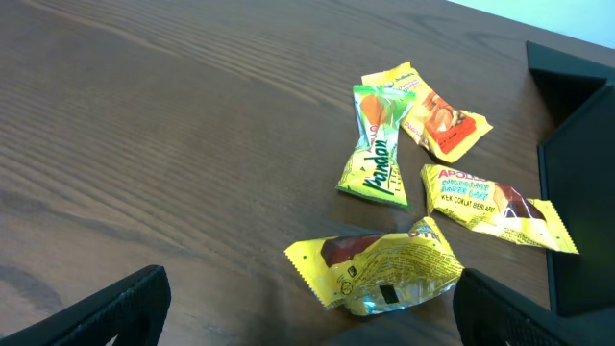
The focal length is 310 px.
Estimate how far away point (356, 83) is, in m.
0.34
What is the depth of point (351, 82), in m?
0.34
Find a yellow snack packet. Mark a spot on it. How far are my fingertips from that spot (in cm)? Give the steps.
Where the fingertips would meet: at (306, 283), depth ~ 9.5 cm
Yellow snack packet: at (377, 273), depth ~ 18.1 cm
Forward = object depth - fingertip depth = 18.1 - 9.5 = 8.6 cm
Right of the fingertips ~ 4.0 cm
Down from the fingertips ~ 2.5 cm
Distance = sqrt(forward**2 + right**2 + down**2) = sqrt(8.6**2 + 4.0**2 + 2.5**2) = 9.8 cm
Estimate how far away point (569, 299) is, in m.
0.21
